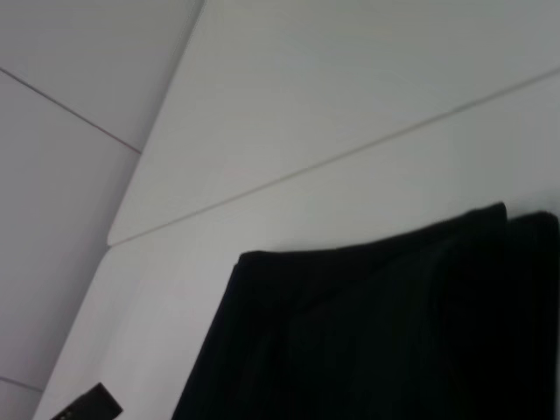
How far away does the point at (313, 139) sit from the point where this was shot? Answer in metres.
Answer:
0.480
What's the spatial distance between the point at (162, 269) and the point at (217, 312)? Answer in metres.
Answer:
0.169
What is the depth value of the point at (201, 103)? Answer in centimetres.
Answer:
76.1
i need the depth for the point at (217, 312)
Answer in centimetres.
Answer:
44.7
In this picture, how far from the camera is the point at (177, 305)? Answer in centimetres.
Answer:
52.5
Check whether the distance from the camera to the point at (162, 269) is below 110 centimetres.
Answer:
yes
